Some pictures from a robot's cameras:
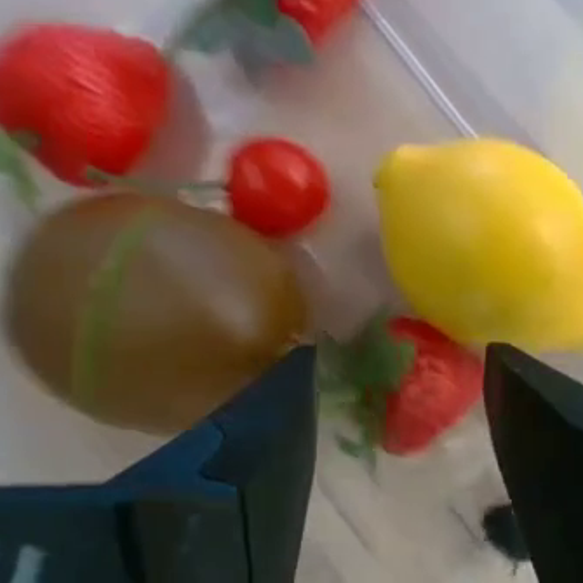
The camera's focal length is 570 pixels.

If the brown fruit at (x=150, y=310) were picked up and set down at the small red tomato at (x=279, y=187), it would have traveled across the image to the right.
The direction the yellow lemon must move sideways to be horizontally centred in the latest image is left.
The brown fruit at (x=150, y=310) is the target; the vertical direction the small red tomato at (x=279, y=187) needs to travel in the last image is down.
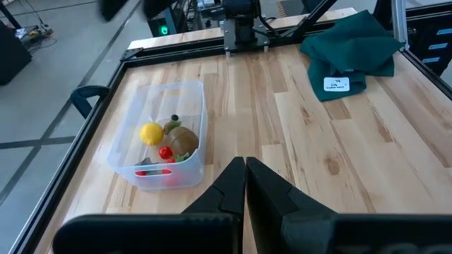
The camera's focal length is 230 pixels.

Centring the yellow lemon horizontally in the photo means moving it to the right.
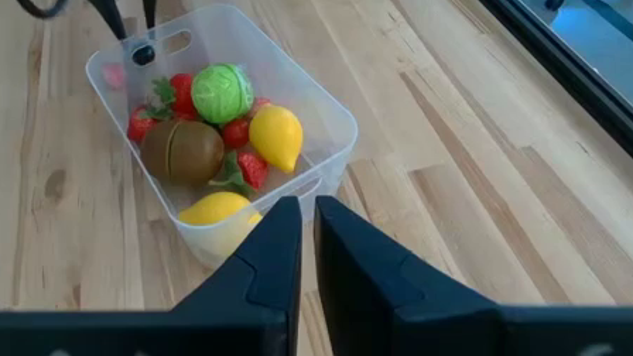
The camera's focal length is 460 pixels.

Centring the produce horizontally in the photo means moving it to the right.
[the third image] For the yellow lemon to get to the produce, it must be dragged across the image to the left.
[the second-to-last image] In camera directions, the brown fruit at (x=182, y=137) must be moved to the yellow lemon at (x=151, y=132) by 6 cm to the left, 1 cm up and 2 cm forward.
